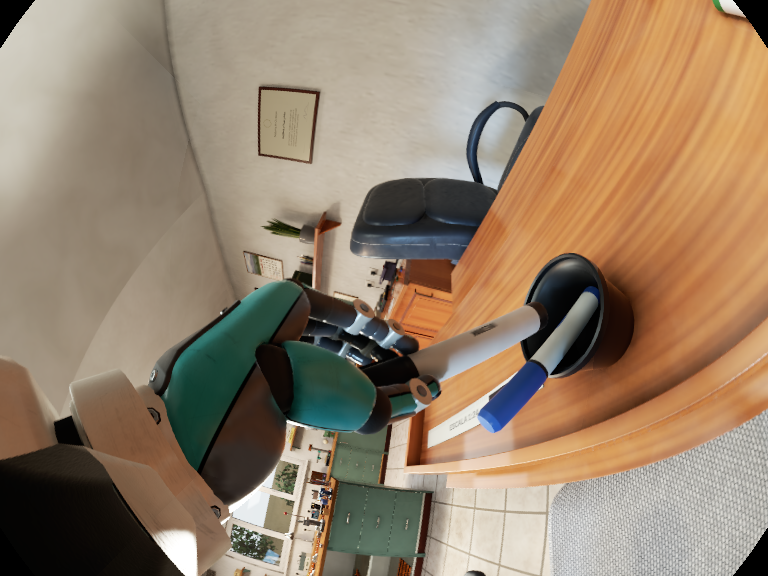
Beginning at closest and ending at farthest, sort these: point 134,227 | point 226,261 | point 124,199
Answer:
point 124,199 < point 134,227 < point 226,261

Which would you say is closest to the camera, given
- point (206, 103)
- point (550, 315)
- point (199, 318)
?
point (550, 315)

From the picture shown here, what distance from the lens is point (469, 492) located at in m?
1.40

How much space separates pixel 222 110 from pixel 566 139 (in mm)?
2033

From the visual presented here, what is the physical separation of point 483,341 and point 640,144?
21.8cm

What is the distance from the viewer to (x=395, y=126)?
1.45 meters

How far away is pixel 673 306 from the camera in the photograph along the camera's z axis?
101 millimetres

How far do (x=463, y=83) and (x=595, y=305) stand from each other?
155.9 cm

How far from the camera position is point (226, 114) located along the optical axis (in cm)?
141.1

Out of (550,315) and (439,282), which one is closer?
(550,315)

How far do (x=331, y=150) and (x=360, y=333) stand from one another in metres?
1.79

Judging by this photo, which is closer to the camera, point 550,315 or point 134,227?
point 550,315

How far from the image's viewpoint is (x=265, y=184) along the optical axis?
6.114 ft

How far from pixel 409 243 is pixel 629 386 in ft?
2.29

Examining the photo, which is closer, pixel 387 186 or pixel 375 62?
pixel 387 186

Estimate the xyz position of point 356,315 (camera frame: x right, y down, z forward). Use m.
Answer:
(-0.010, 0.010, 0.102)

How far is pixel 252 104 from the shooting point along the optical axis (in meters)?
1.36

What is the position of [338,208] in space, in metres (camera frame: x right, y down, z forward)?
(-0.343, -0.600, 1.979)

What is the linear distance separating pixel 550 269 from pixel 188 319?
2.81 meters

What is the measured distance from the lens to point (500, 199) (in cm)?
56.2

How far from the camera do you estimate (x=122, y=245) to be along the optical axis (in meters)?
1.16

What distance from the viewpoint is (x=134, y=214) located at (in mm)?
1217

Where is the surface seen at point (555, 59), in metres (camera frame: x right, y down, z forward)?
(0.950, -1.266, 0.913)
